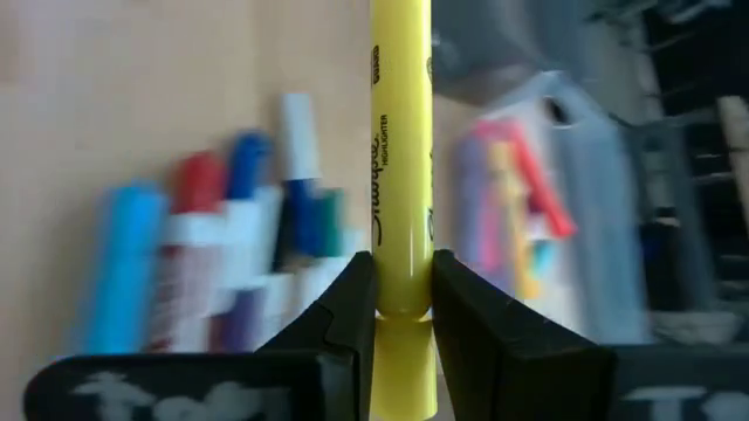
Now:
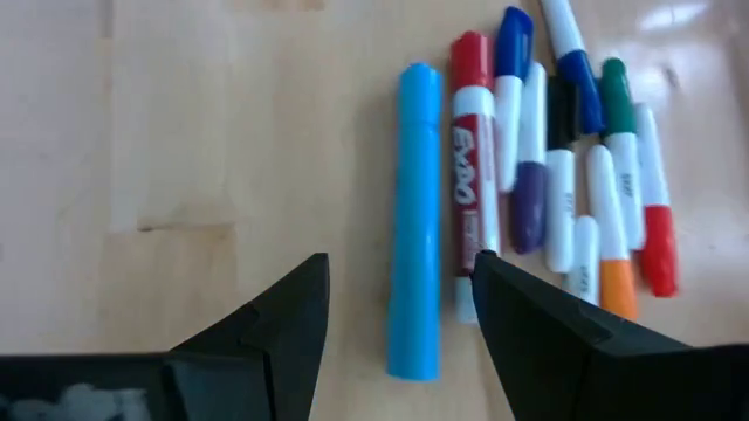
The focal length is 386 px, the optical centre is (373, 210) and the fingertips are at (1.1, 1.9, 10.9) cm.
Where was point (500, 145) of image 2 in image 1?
[214, 271]
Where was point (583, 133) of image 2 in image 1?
[293, 258]
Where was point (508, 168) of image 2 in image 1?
[222, 293]
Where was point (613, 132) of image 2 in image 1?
[322, 256]
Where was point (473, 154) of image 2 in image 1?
[180, 286]
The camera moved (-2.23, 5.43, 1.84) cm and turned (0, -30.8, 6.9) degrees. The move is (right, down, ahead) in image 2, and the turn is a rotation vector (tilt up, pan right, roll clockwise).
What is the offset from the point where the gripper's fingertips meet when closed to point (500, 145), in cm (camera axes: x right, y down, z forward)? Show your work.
Same point in image 1: (214, 271)
Lens distortion: small
With the camera's turn undone = (214, 271) rotated by (0, 30.8, -6.9) degrees = (438, 273)
Shift in y = 273 - 145 = 128 px
Pixels from centre = 273 - 210 = 63 px
Depth = (focal length × move down - pixels from centre × move ahead) / shift = (386 × 5.43 - 63 × 1.84) / 128 = (2095.98 - 115.92) / 128 = 1980.06 / 128 = 15.5 cm
Right of the camera = (x - centre x) × depth / focal length = (500 - 373) × 15.5 / 386 = 5.1 cm
Down from the camera = (y - centre y) × depth / focal length = (145 - 210) × 15.5 / 386 = -2.6 cm
Offset = (right, down, depth) - fingertips = (5.1, -2.6, 15.5) - (1.1, 1.9, 10.9) = (4.0, -4.5, 4.6) cm
Is that point where the fingertips would close? no
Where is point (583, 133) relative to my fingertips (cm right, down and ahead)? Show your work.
Same point in image 1: (293, 258)
Lens distortion: small
With the camera's turn undone = (293, 258) rotated by (0, 30.8, -6.9) degrees = (513, 256)
Shift in y = 256 - 133 = 123 px
Pixels from centre = 256 - 210 = 46 px
Depth = (focal length × move down - pixels from centre × move ahead) / shift = (386 × 5.43 - 46 × 1.84) / 123 = (2095.98 - 84.64) / 123 = 2011.34 / 123 = 16.4 cm
Right of the camera = (x - centre x) × depth / focal length = (583 - 373) × 16.4 / 386 = 8.9 cm
Down from the camera = (y - centre y) × depth / focal length = (133 - 210) × 16.4 / 386 = -3.3 cm
Offset = (right, down, depth) - fingertips = (8.9, -3.3, 16.4) - (1.1, 1.9, 10.9) = (7.8, -5.2, 5.5) cm
Is that point where the fingertips would close? no
